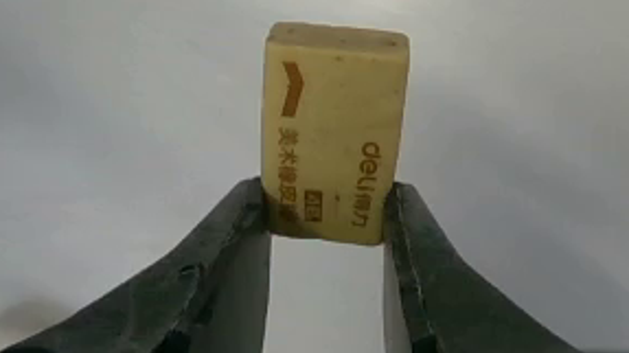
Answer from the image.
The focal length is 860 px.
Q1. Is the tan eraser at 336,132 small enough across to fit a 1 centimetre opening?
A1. no

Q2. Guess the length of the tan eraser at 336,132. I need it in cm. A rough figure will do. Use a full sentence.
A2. The longest side of the tan eraser at 336,132 is approximately 3 centimetres.

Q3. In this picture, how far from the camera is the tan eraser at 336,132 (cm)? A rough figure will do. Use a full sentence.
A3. The camera depth at the tan eraser at 336,132 is 13 centimetres.

